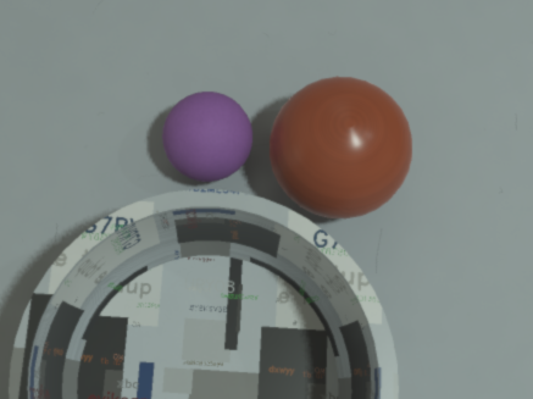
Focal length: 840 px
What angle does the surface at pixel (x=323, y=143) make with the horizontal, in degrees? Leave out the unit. 24
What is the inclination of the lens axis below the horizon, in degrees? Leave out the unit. 75
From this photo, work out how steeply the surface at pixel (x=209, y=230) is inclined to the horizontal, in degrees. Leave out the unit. 83
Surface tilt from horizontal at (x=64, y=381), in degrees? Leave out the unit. 79
